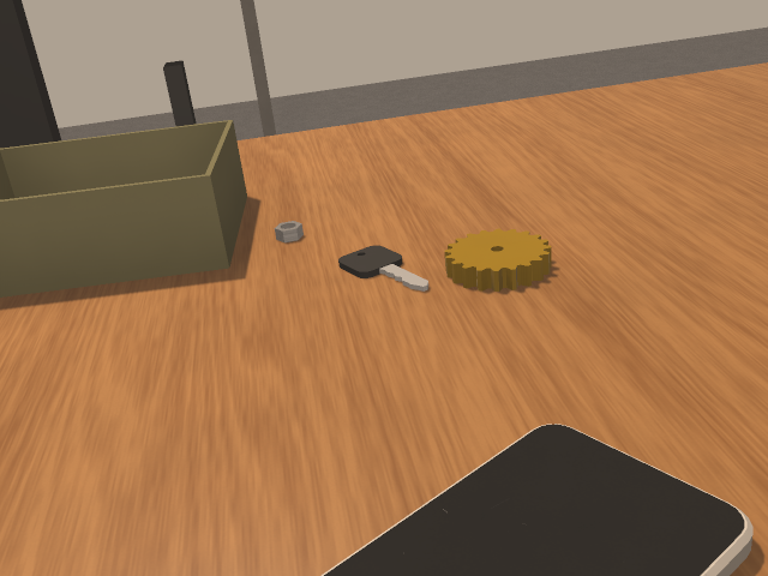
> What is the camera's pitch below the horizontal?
25°
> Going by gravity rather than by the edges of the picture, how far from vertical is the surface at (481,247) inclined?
90°
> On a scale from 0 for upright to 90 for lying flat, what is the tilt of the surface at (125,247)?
0°
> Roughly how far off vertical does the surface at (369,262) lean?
89°
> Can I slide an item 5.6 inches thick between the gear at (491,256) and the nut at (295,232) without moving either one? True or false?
false
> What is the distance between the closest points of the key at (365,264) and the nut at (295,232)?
1.7 inches
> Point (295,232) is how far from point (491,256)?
4.6 inches
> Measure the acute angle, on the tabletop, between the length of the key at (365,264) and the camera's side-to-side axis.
55°
